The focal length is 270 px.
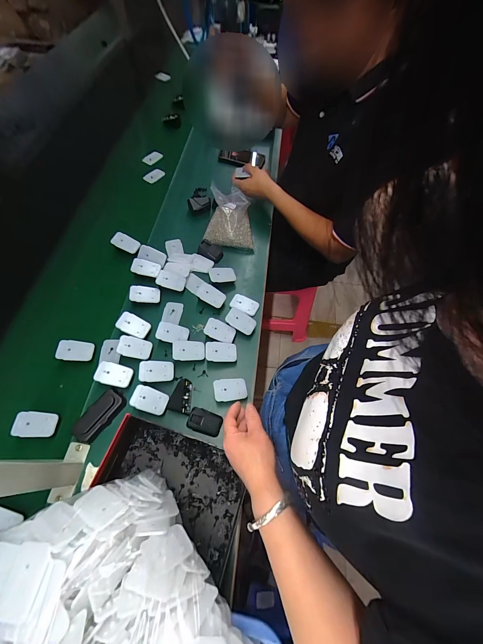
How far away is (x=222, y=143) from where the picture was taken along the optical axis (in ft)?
3.75

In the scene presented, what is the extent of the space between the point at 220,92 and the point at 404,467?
0.87 meters

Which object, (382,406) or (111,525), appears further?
(111,525)

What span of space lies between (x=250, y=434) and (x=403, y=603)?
22.5 cm

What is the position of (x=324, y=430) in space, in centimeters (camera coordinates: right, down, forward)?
(8.1, 10.6, 26.1)

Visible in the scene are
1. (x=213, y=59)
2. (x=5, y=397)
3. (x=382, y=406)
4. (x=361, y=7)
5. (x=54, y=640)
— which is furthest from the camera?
(x=5, y=397)

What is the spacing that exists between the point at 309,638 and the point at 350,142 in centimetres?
77.5

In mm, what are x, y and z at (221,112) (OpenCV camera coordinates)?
(-63, -645, 820)

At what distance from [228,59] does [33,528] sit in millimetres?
915

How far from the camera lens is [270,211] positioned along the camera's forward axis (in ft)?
2.63

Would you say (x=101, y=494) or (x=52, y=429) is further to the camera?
(x=52, y=429)

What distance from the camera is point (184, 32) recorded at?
122.3cm

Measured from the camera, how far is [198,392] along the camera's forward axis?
1.906 feet

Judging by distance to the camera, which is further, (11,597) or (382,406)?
(11,597)

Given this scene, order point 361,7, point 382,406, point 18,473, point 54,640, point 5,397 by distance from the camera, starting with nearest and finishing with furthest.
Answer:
point 382,406, point 54,640, point 18,473, point 361,7, point 5,397

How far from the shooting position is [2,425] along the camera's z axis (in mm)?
851

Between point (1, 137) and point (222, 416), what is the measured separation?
127.3 cm

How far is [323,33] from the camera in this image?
0.48 meters

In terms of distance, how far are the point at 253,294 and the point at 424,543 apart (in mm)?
580

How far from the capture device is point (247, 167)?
76.1cm

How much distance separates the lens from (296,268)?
36.36 inches

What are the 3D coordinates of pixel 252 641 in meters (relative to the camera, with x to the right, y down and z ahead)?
(0.015, 0.406, 0.338)

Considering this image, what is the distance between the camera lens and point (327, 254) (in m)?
0.74
